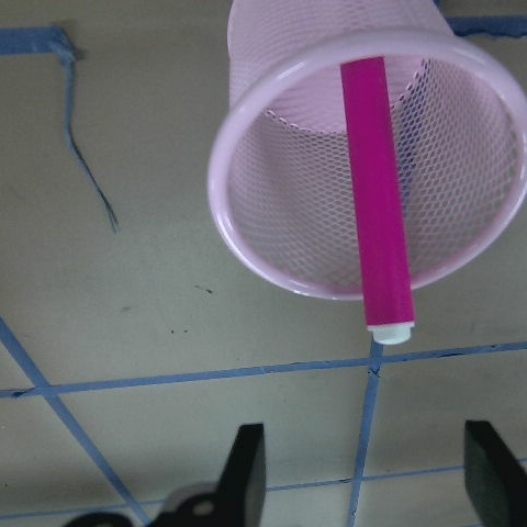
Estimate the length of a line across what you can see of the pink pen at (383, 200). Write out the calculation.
Actual size ≈ 1.3 cm
Edges: (353, 204), (400, 199)
Apparent size = √((400 - 353)² + (204 - 199)²) = 47 px
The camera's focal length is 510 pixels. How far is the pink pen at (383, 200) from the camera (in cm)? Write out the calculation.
Distance from the camera = focal length × actual size / apparent size = 510 × 1.3 / 47 = 14.1 cm
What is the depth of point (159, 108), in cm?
21.7
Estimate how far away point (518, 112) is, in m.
0.127
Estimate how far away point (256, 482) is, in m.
0.131
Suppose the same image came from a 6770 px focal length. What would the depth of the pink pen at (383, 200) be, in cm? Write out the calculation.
Distance from the camera = focal length × actual size / apparent size = 6770 × 1.3 / 47 = 187.3 cm
